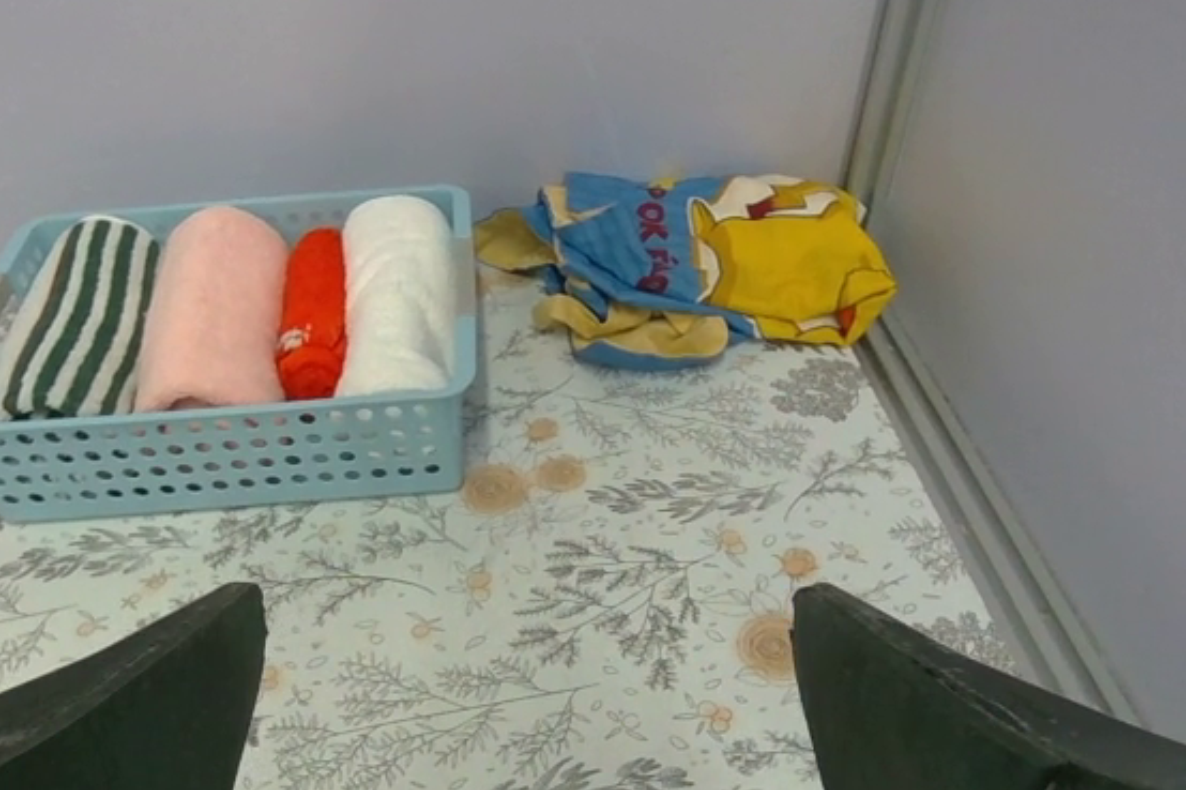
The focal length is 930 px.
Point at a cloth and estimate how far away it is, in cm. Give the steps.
Location: (399, 236)
Edges: (347, 294), (452, 298)
Apparent size = √((452 − 347)² + (298 − 294)²) = 105 px
Real size ≈ 6.3 cm
Distance = focal length × real size / apparent size = 930 × 6.3 / 105 = 55.8 cm
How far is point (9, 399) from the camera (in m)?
0.481
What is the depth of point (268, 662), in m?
0.467
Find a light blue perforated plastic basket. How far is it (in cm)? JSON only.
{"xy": [71, 469], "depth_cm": 49.9}
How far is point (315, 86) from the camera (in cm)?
62.0
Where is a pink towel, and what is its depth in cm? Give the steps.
Location: (217, 298)
Edges: (149, 308), (279, 312)
Apparent size = √((279 − 149)² + (312 − 308)²) = 130 px
Real size ≈ 7.3 cm
Distance = focal length × real size / apparent size = 930 × 7.3 / 130 = 52.2 cm
